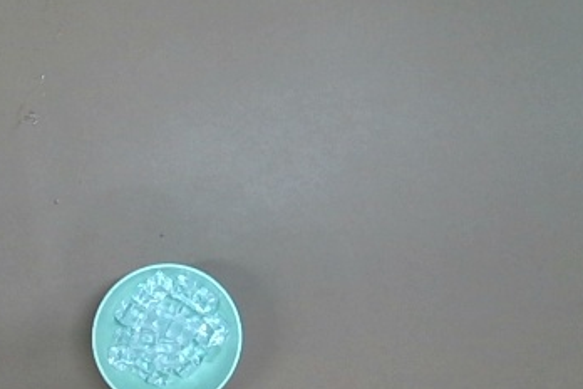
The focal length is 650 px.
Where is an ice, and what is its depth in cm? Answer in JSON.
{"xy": [166, 337], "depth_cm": 60.9}
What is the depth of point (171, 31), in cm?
61.3
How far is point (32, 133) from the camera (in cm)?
61.0
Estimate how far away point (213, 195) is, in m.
0.627
